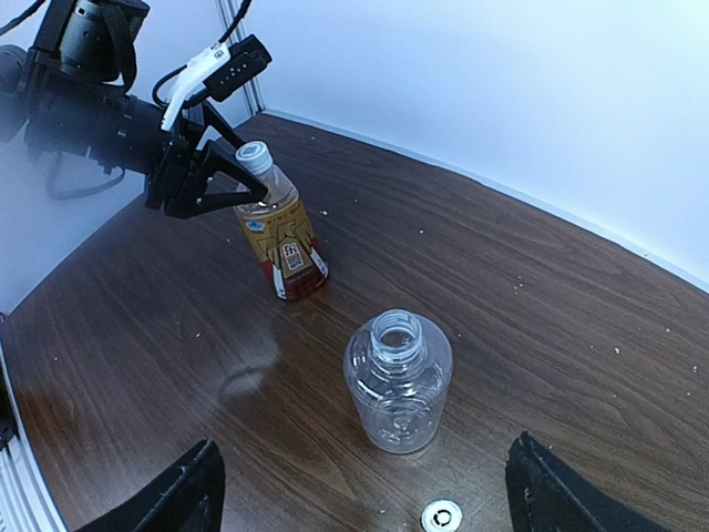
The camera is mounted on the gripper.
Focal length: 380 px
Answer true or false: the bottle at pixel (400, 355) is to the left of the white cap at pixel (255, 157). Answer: false
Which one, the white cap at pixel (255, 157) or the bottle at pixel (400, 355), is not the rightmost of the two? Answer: the white cap
